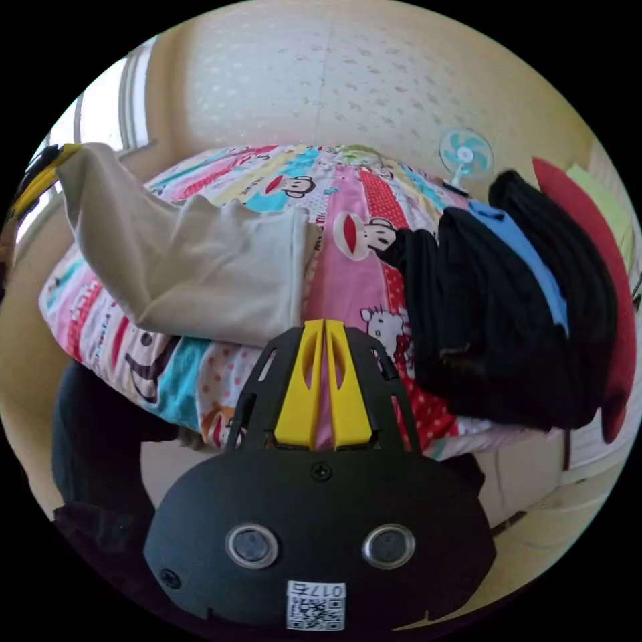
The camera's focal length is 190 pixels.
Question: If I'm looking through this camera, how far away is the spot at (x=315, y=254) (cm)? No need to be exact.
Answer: 31 cm or so.

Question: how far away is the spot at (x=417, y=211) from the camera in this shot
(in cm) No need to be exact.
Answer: I'd estimate 48 cm.

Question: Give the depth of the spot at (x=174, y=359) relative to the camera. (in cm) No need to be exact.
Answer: About 18 cm from the camera.

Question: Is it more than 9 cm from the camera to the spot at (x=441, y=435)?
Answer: Yes.

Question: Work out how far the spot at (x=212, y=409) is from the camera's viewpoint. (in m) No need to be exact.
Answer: I'd say 0.17 m.

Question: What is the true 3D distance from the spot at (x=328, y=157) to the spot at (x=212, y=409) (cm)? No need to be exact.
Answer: Roughly 123 cm.

